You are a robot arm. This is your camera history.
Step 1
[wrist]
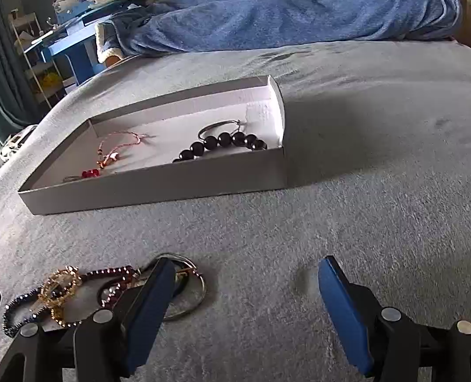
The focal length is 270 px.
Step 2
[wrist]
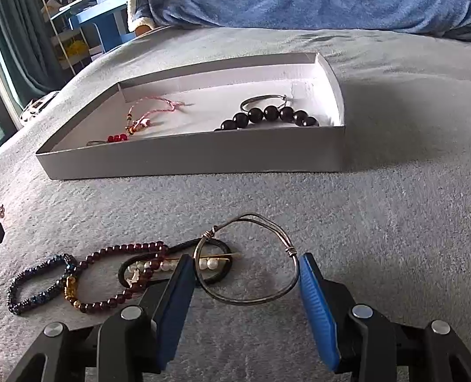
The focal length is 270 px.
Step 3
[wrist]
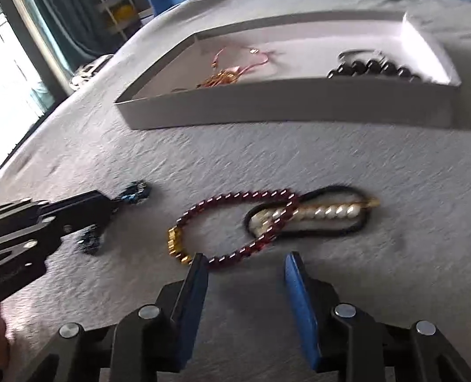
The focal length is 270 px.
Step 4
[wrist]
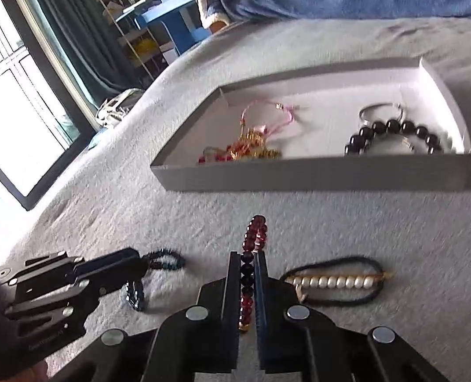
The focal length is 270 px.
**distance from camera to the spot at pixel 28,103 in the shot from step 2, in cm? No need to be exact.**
The range from the camera to the spot at pixel 28,103 in the shot from step 2 is 144 cm.

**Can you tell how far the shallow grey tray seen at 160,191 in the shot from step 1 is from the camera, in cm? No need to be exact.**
Relative to the camera, the shallow grey tray seen at 160,191 in the shot from step 1 sits at a depth of 22 cm.

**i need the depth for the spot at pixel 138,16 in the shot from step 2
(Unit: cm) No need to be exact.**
The spot at pixel 138,16 in the shot from step 2 sits 84 cm from the camera.

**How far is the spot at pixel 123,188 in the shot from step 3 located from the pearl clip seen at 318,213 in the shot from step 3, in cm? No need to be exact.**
Between the spot at pixel 123,188 in the shot from step 3 and the pearl clip seen at 318,213 in the shot from step 3, the distance is 15 cm.

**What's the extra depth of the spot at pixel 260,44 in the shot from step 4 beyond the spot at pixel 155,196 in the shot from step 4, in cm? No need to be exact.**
Taking the spot at pixel 155,196 in the shot from step 4 as the reference, the spot at pixel 260,44 in the shot from step 4 is farther away by 34 cm.

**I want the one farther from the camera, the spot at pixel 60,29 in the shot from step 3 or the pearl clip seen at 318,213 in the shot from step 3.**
Between the pearl clip seen at 318,213 in the shot from step 3 and the spot at pixel 60,29 in the shot from step 3, the one that lies farther from the camera is the spot at pixel 60,29 in the shot from step 3.

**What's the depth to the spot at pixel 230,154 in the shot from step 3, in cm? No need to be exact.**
Looking through the camera, the spot at pixel 230,154 in the shot from step 3 is about 19 cm away.

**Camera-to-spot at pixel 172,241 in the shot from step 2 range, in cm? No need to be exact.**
The scene depth at the spot at pixel 172,241 in the shot from step 2 is 16 cm.

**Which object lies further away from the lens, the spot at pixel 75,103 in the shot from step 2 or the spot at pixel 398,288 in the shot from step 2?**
For the spot at pixel 75,103 in the shot from step 2 versus the spot at pixel 398,288 in the shot from step 2, the deeper object is the spot at pixel 75,103 in the shot from step 2.

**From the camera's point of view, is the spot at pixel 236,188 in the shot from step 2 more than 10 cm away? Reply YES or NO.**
YES

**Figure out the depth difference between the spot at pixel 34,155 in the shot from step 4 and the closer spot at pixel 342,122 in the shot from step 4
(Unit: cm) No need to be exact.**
The distance from the camera to the spot at pixel 34,155 in the shot from step 4 minus the distance to the spot at pixel 342,122 in the shot from step 4 comes out to 138 cm.

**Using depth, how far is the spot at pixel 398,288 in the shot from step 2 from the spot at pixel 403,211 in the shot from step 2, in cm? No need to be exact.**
The spot at pixel 403,211 in the shot from step 2 lies at a distance from the spot at pixel 398,288 in the shot from step 2 of about 5 cm.

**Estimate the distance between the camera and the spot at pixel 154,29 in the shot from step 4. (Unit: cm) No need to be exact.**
Relative to the camera, the spot at pixel 154,29 in the shot from step 4 sits at a depth of 190 cm.

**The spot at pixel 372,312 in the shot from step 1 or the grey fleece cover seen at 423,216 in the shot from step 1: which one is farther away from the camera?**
Comparing the spot at pixel 372,312 in the shot from step 1 with the grey fleece cover seen at 423,216 in the shot from step 1, the object at greater depth is the grey fleece cover seen at 423,216 in the shot from step 1.

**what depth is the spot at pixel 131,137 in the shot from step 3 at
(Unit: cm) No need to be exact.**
Measured from the camera, the spot at pixel 131,137 in the shot from step 3 is 26 cm away.

